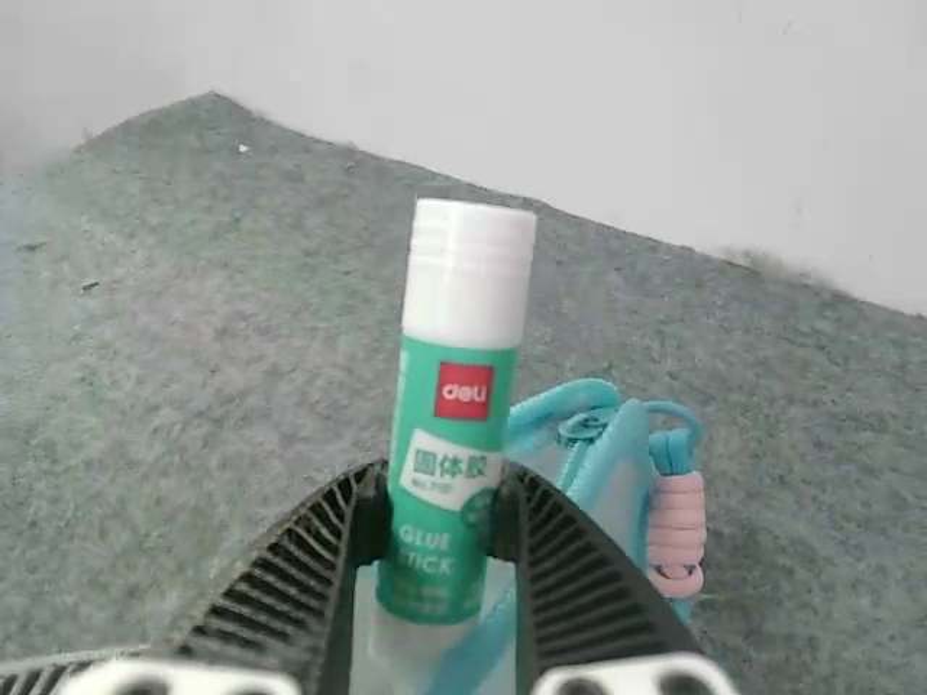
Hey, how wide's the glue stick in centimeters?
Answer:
2.1 centimetres
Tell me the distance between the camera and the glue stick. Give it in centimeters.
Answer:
11.4 centimetres
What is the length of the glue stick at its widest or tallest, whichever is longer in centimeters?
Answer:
8.5 centimetres
